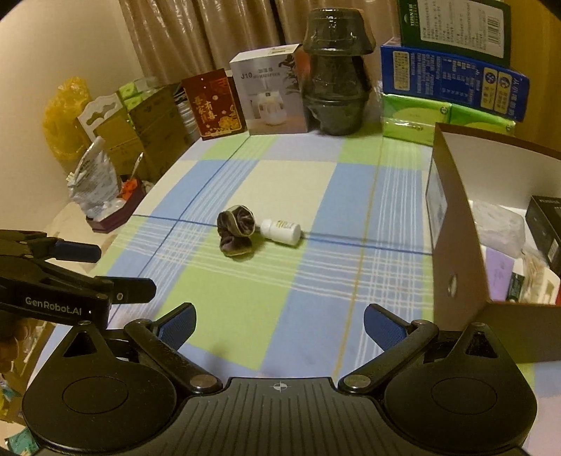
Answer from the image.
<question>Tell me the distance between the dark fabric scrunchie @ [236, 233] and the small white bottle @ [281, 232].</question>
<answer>Close to 5.5 centimetres.</answer>
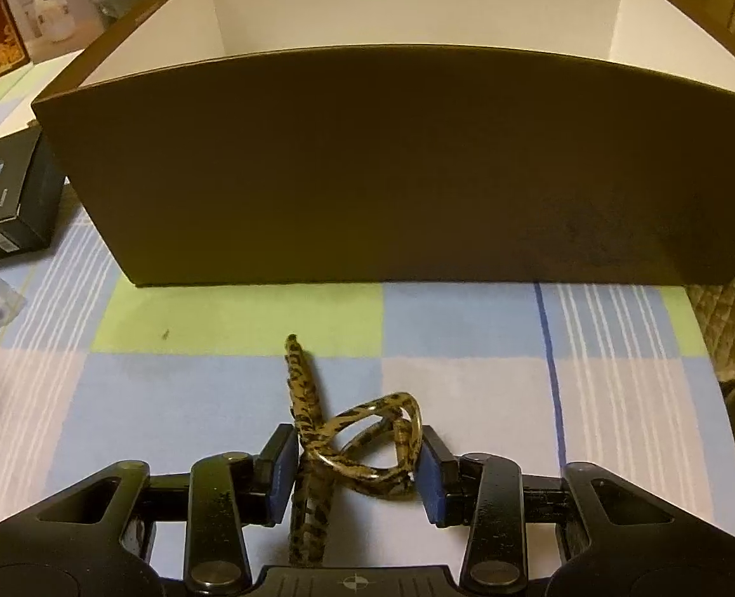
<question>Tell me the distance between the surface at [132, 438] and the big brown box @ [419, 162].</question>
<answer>Close to 16.4 centimetres.</answer>
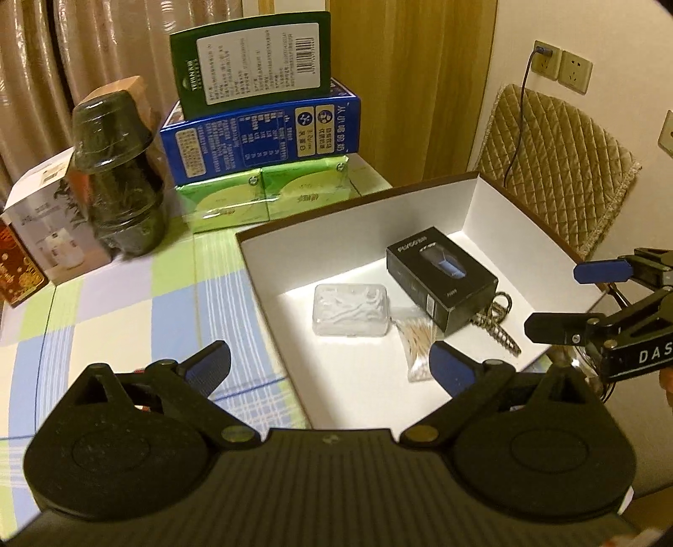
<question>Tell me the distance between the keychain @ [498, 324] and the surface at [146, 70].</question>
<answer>Close to 144.4 centimetres.</answer>
